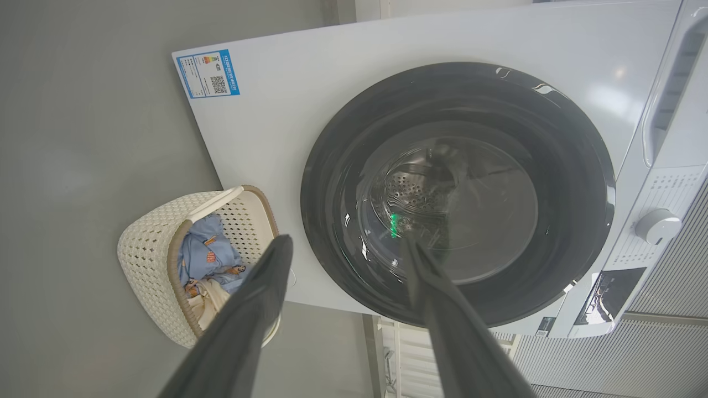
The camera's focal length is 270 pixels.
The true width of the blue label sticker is 6.6 cm.
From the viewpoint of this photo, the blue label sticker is 42.7 cm away.
